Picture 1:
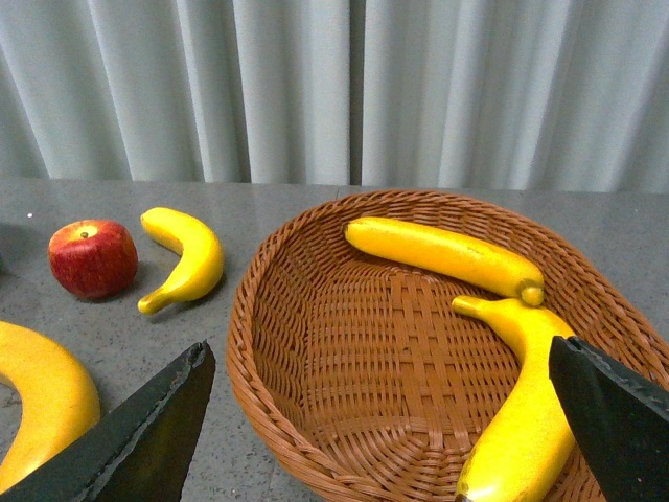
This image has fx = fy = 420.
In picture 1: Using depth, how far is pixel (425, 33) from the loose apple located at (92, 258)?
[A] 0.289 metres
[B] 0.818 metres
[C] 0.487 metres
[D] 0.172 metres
[C]
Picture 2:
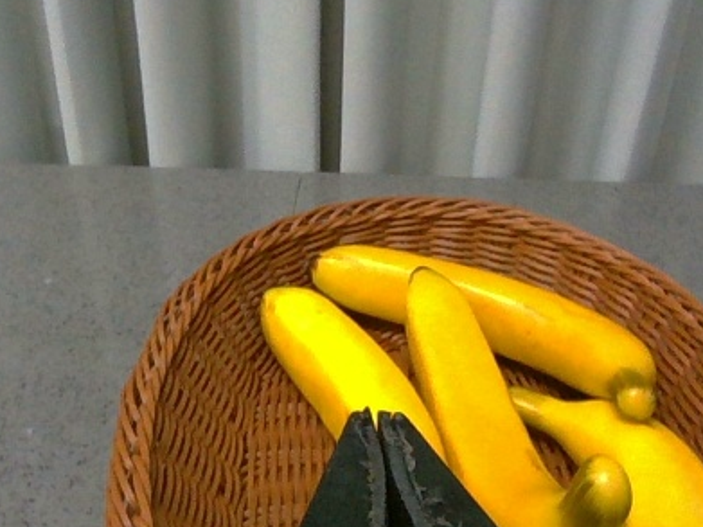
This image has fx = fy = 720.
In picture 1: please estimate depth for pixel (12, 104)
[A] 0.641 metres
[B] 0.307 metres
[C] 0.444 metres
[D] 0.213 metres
[A]
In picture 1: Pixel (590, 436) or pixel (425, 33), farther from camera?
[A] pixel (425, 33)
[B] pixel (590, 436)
[A]
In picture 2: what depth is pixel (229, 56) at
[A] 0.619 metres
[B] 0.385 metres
[A]
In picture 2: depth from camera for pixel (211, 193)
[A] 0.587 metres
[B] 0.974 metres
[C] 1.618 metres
[A]
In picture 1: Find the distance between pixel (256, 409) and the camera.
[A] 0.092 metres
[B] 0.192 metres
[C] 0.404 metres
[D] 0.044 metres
[B]
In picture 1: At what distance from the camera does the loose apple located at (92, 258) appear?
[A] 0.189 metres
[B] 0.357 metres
[B]
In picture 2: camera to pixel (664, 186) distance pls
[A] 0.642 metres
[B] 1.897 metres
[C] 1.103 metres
[A]
